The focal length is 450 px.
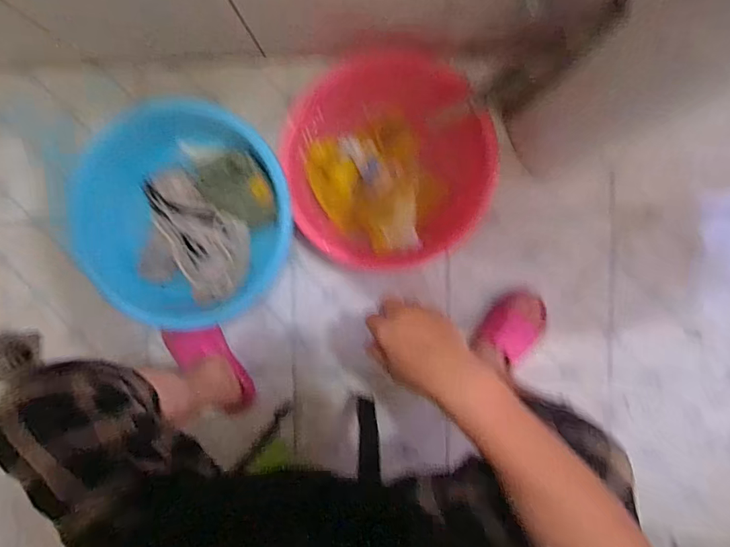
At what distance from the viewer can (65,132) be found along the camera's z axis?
2.943 ft

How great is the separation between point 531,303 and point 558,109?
1.123 ft

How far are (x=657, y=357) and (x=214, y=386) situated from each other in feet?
2.63

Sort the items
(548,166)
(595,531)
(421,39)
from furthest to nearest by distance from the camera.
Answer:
(548,166) → (421,39) → (595,531)

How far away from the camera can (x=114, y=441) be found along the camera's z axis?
1.623 ft

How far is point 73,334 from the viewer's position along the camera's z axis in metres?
0.93

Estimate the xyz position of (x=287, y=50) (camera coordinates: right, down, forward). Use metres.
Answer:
(-0.146, -0.420, 0.845)

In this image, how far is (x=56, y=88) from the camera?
2.842ft

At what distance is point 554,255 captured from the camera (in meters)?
0.83

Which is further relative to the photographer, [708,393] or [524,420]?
[708,393]

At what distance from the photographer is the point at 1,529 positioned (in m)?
0.95

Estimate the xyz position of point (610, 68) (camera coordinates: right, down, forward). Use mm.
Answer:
(403, -336, 738)

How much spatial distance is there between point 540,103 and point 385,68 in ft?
0.90

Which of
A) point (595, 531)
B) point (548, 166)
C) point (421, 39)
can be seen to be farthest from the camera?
point (548, 166)

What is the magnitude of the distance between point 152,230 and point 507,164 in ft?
2.17

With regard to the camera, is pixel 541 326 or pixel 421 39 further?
pixel 541 326

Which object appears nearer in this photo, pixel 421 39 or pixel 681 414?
pixel 421 39

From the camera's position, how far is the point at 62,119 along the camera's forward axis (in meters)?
0.89

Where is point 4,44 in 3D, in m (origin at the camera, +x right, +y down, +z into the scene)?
(-0.653, -0.415, 0.813)

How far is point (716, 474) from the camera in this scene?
0.82m

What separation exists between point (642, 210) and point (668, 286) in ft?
0.48

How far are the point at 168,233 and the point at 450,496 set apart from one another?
644 millimetres

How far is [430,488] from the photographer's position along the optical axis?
52.7 centimetres
